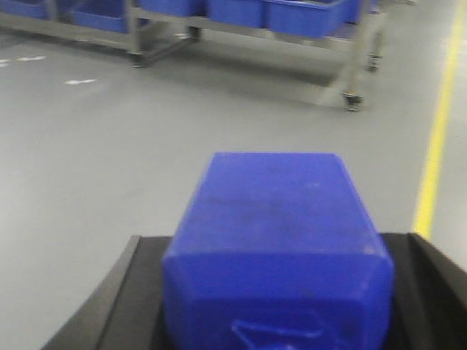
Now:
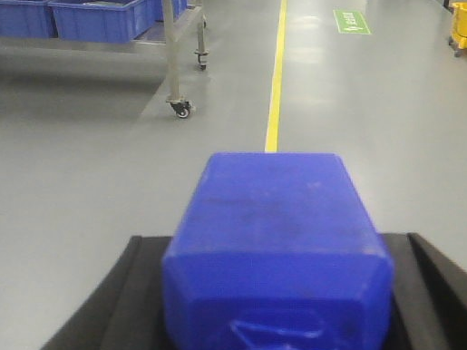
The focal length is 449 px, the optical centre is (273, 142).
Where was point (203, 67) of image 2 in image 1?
[373, 69]
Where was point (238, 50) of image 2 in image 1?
[409, 57]
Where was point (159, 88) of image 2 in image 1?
[334, 81]
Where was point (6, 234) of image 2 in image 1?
hidden
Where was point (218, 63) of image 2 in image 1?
[388, 66]
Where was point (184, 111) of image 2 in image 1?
[356, 104]
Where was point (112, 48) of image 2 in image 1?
[306, 40]
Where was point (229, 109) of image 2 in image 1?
[395, 107]
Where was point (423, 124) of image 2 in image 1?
out of view
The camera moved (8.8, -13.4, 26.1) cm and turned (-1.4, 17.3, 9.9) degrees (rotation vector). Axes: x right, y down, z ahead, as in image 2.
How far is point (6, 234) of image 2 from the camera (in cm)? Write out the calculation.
Match in image 1: hidden, so can't triangulate
Depth by eye ≈ 152.0 cm
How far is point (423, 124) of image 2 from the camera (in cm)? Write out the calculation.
Match in image 1: out of view, so can't triangulate
Depth by eye ≈ 230.5 cm
